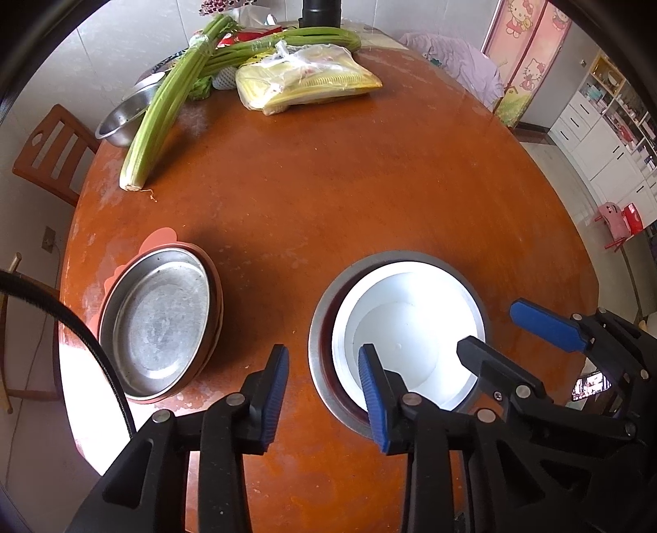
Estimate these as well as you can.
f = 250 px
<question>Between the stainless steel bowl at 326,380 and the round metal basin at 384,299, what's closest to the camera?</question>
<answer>the stainless steel bowl</answer>
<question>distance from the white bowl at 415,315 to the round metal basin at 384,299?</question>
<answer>~0.033 metres</answer>
